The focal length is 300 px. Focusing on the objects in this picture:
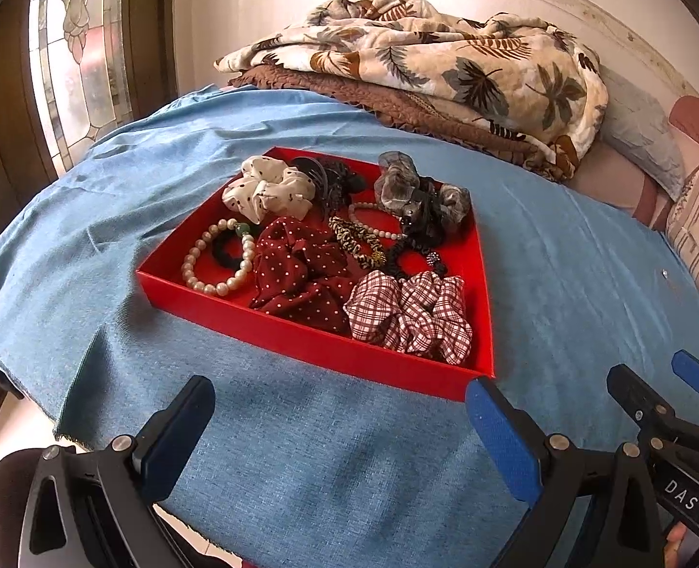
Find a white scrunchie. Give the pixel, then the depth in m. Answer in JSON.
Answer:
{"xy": [269, 192], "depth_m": 0.227}

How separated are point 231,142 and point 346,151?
17.0cm

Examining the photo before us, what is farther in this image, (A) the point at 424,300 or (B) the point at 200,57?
(B) the point at 200,57

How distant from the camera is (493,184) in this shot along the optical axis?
41.9 cm

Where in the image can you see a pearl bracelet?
(220, 262)

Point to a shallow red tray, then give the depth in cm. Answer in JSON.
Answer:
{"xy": [295, 340], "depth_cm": 16.4}

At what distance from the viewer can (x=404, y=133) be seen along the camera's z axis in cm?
53.4

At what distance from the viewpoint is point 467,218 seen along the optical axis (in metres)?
0.279

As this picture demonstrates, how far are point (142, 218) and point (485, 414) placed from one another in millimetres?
330

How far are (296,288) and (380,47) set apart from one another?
58.8cm

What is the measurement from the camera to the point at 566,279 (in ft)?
0.932

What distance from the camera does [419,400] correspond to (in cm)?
17.1

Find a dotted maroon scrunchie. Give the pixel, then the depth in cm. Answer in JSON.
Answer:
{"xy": [305, 275], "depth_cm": 18.5}

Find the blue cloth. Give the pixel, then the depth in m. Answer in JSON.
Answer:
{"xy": [344, 476], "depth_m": 0.137}

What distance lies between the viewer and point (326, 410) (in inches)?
6.32

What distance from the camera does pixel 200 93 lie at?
59.0 cm

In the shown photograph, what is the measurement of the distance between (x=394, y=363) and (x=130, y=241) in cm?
26.0

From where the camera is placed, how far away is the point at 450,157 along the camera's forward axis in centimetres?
47.2

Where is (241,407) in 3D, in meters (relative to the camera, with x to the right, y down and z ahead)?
(-0.061, 0.070, 0.152)

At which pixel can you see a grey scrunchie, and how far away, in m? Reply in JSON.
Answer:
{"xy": [396, 186], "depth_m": 0.261}

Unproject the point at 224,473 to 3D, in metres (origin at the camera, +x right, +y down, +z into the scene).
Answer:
(-0.068, 0.103, 0.129)

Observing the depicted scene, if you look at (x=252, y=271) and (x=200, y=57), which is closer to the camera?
(x=252, y=271)

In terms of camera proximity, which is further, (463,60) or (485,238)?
(463,60)
